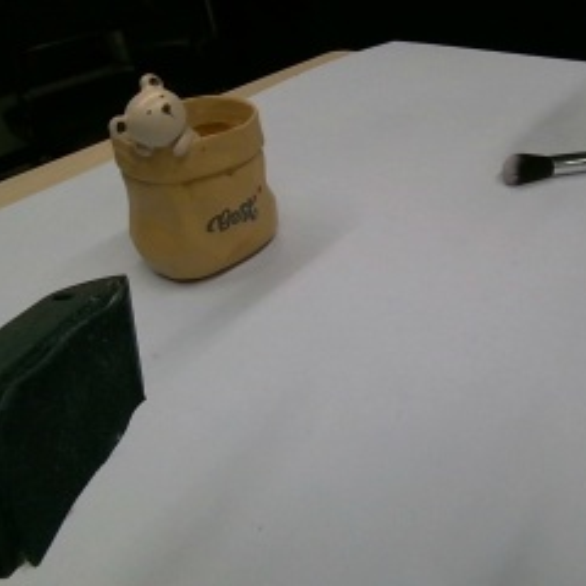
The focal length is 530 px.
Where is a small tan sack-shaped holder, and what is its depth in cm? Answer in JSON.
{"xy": [184, 140], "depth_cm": 25.0}
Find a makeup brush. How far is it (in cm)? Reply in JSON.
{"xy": [526, 167], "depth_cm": 35.8}
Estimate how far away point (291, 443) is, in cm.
20.7
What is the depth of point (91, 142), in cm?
111.0
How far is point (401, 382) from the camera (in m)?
0.229
